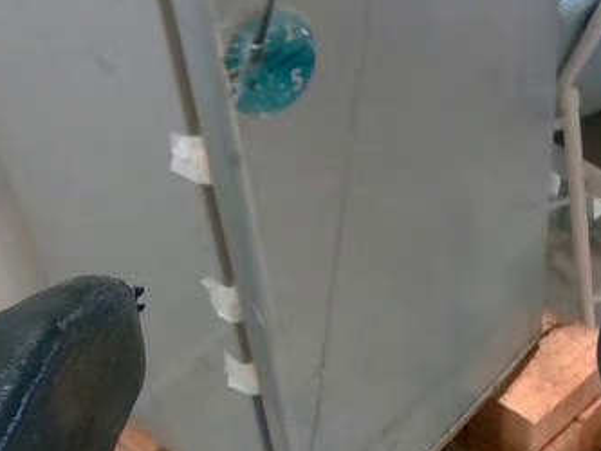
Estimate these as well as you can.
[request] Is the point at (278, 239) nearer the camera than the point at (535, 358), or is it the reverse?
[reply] point at (278, 239)
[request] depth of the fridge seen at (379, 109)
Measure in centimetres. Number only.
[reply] 58.2
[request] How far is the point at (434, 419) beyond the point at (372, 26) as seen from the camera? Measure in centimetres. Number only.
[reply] 24.4
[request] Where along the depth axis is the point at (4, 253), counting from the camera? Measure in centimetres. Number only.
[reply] 93.1
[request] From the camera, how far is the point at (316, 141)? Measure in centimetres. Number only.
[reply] 54.2
